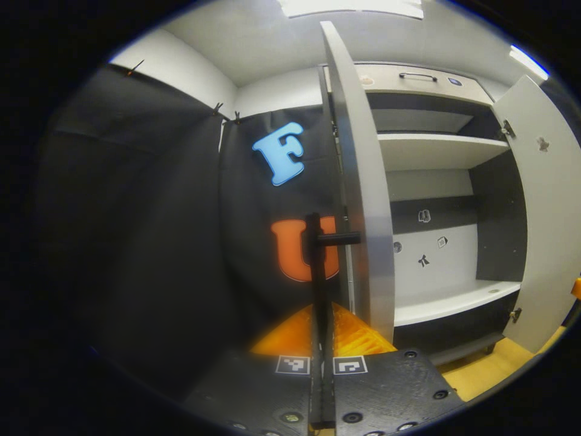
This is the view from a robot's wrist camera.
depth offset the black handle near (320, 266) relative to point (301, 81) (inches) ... -45.0
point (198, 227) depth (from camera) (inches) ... 27.0
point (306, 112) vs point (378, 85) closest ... point (378, 85)
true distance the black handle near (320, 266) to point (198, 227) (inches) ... 26.7
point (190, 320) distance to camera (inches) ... 20.4
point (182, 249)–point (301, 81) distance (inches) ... 64.6
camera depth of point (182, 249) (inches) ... 23.5
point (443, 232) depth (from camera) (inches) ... 17.9
